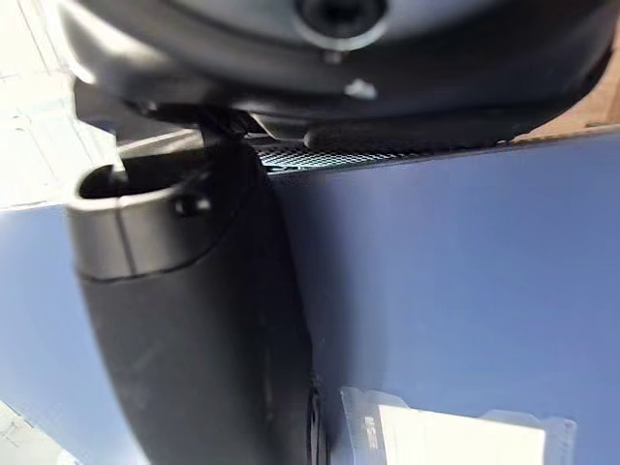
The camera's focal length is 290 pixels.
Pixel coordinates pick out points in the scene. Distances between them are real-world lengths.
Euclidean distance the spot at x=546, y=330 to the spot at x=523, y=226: 2.9 centimeters
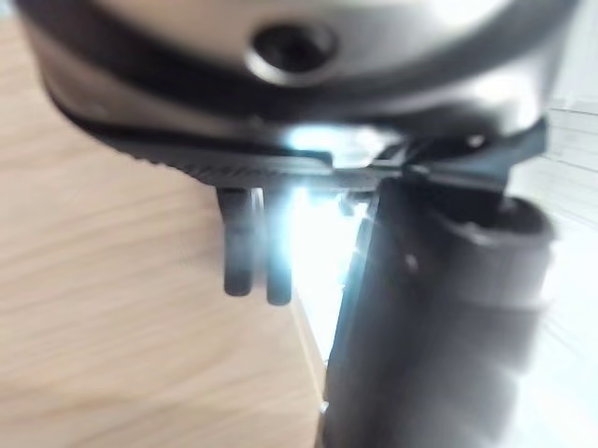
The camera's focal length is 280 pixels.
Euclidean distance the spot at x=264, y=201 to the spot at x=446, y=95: 6.7 centimeters
